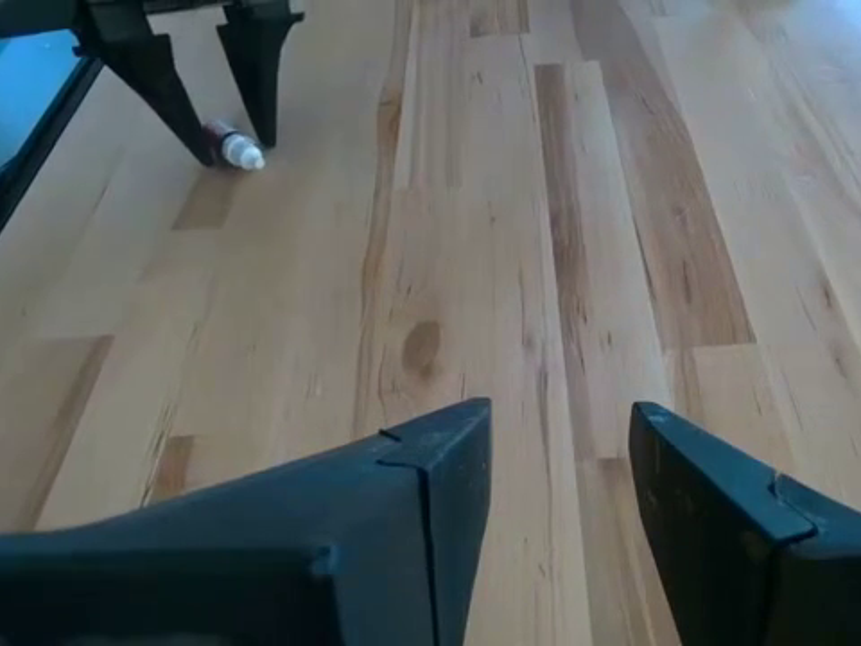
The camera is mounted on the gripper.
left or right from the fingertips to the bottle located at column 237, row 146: left
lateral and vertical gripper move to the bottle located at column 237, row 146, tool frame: left: 17.5 cm / up: 3.4 cm
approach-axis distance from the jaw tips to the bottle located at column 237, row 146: 26.4 cm
